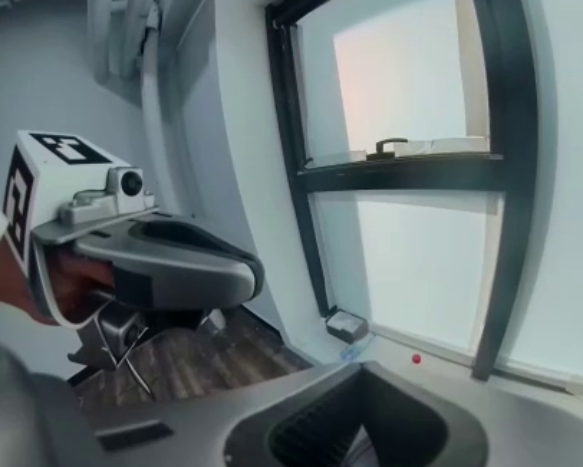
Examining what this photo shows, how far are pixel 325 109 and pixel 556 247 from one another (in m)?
0.992

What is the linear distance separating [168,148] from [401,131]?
5.135ft

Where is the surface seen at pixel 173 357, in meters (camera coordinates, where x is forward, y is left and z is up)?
(1.395, 0.885, -0.831)

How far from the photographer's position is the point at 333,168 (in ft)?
2.857

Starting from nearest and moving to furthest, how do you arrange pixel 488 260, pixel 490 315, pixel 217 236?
pixel 217 236 < pixel 490 315 < pixel 488 260

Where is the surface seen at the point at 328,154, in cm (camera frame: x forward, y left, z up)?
(93.1, -14.9, 35.0)

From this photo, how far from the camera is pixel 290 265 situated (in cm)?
114.2

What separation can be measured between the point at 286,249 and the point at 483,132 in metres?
0.951

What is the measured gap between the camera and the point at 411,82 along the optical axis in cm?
55.1

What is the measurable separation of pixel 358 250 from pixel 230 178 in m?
0.664

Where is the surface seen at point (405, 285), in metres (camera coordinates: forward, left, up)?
(0.832, -0.488, -0.224)

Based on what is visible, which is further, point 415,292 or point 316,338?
point 316,338

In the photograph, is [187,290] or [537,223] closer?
[187,290]

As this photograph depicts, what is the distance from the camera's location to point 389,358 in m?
0.835

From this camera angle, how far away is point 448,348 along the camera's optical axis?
72.6 cm

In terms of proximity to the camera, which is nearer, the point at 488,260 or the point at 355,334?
the point at 488,260

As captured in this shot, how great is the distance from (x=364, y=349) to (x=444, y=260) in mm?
602

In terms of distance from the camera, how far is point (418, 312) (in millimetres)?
819

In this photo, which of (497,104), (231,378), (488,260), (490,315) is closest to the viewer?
(497,104)

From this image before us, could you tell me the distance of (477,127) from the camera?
0.431 meters

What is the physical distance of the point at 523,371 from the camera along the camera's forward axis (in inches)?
17.05

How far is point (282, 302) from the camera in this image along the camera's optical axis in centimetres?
112.4

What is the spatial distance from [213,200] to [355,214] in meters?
0.814
